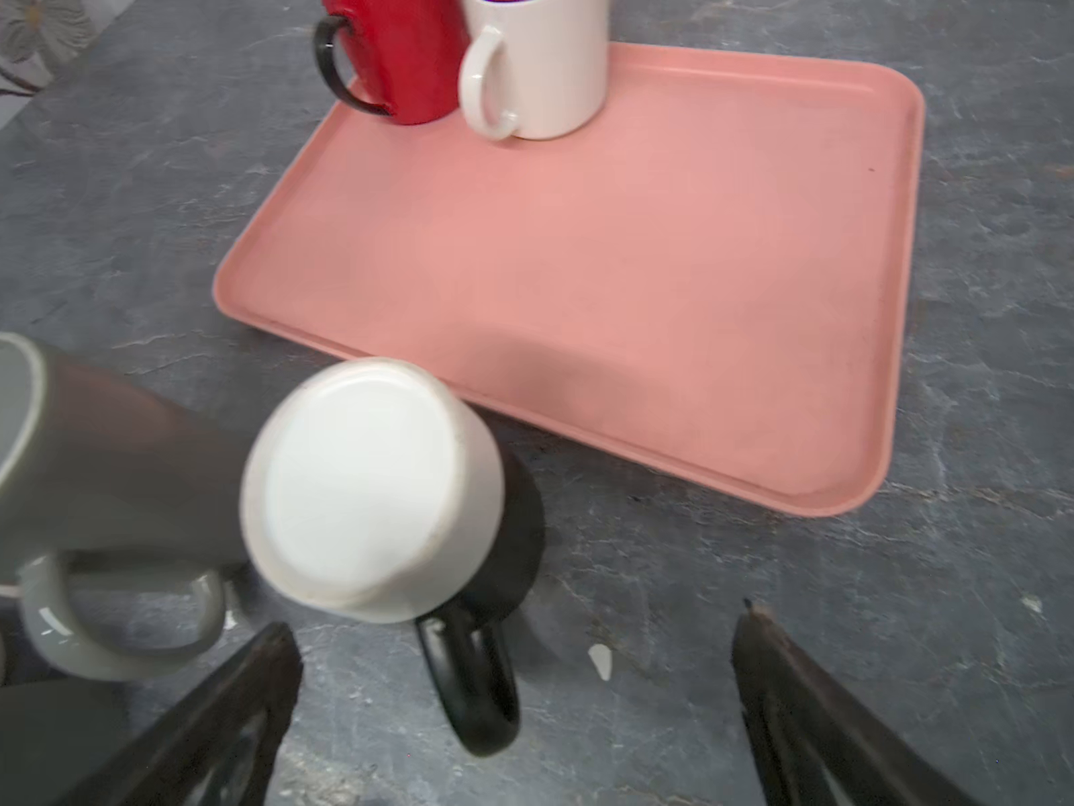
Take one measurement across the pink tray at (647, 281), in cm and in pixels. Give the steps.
Real size ≈ 38.4 cm
Opposite edges: (245, 230), (905, 296)
Size in pixels = √((905 - 245)² + (296 - 230)²) = 663 px
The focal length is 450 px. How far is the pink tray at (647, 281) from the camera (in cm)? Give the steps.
Distance = focal length × real size / size in pixels = 450 × 38.4 / 663 = 26.1 cm
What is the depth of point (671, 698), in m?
0.18
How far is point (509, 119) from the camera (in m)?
0.29
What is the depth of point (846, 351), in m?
0.22
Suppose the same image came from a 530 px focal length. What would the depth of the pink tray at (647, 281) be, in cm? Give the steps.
Distance = focal length × real size / size in pixels = 530 × 38.4 / 663 = 30.7 cm
